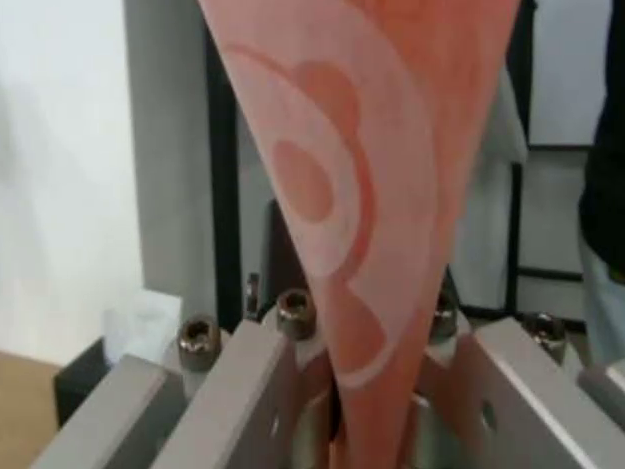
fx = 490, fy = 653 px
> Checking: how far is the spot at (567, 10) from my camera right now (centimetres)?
approximately 224.7 centimetres
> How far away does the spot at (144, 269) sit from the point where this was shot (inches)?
approximately 30.9 inches
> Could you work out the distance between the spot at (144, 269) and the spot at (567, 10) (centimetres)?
approximately 222.9 centimetres
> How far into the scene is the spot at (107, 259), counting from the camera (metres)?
approximately 0.791 metres
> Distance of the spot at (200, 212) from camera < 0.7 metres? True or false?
false
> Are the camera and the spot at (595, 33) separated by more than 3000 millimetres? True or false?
false
